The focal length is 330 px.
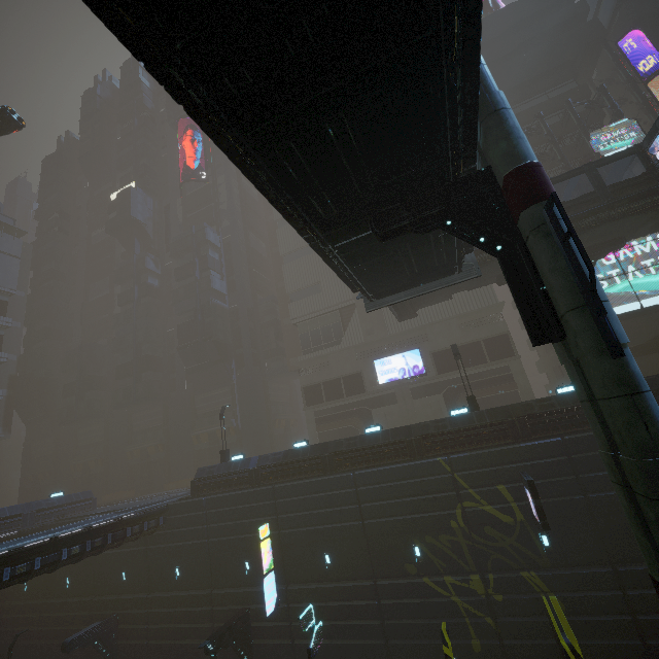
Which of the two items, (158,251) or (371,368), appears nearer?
(371,368)

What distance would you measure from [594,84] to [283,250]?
40342 mm

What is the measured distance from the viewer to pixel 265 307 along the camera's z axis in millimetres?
49406

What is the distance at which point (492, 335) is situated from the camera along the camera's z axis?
111ft

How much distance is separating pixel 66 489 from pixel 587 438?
67429mm

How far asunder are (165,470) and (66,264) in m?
48.4

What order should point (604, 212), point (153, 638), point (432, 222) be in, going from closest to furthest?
point (432, 222), point (604, 212), point (153, 638)

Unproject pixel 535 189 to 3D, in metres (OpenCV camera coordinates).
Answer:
(4.71, -3.18, 7.52)

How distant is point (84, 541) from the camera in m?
20.4

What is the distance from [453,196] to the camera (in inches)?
357

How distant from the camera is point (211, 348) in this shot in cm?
4366

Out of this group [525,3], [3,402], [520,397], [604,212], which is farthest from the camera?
[3,402]

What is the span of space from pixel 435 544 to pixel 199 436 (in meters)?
33.7

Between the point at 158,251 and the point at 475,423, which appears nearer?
the point at 475,423

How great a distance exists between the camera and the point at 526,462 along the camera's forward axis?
1791cm

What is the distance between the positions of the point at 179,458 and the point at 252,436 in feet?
39.5

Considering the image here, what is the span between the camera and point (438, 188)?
9312 millimetres

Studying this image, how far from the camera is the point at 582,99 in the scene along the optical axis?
33.0 metres

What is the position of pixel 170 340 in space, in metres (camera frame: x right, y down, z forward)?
(-24.62, 1.67, 51.00)

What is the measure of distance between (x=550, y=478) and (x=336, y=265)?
16006mm

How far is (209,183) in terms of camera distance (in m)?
54.8

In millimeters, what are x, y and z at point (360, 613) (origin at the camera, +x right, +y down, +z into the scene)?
(1824, 16479, 19141)

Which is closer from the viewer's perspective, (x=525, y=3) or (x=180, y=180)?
(x=525, y=3)
